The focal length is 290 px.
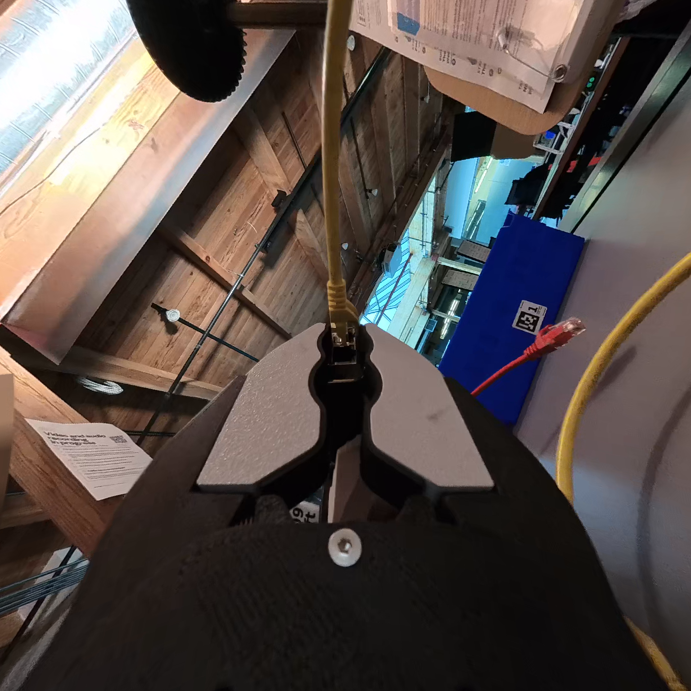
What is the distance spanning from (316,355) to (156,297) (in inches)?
126.66

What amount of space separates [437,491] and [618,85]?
2007 millimetres

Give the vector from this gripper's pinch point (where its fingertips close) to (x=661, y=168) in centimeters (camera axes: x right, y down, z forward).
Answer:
(26.8, -14.2, 10.1)

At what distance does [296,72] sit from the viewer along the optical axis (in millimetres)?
3148

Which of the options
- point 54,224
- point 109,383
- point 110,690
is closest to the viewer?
point 110,690

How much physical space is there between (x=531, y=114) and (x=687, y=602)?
0.435 m

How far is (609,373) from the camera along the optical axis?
189mm

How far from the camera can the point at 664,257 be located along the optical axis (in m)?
0.184

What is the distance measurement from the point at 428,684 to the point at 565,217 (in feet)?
2.635

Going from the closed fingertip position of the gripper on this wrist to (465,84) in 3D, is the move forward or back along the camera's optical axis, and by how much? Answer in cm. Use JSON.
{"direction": "forward", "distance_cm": 23.4}

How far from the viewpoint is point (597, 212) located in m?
0.385

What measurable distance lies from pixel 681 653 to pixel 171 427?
4.159 meters

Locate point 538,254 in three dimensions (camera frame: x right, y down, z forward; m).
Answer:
(0.255, -0.120, 0.383)

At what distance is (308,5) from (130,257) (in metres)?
1.268

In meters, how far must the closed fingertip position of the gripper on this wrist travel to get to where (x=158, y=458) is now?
0.095

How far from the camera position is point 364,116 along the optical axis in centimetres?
452.2

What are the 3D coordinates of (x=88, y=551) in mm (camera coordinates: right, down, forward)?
(-689, 553, 777)

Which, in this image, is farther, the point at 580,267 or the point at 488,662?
the point at 580,267

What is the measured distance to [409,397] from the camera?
3.41 inches

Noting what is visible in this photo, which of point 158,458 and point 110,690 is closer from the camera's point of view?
point 110,690

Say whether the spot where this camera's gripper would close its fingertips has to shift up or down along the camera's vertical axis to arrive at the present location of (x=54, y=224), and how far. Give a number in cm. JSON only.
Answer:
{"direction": "up", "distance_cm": 62.7}

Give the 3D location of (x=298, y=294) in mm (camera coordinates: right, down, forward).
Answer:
(-779, -850, 4808)

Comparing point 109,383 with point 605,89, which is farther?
point 109,383

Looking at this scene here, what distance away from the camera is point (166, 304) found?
2.857 metres

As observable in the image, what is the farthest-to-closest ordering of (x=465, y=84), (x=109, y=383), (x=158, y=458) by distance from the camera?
(x=109, y=383) → (x=465, y=84) → (x=158, y=458)

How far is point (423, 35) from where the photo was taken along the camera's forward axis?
389mm

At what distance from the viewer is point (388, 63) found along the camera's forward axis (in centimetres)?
444.7
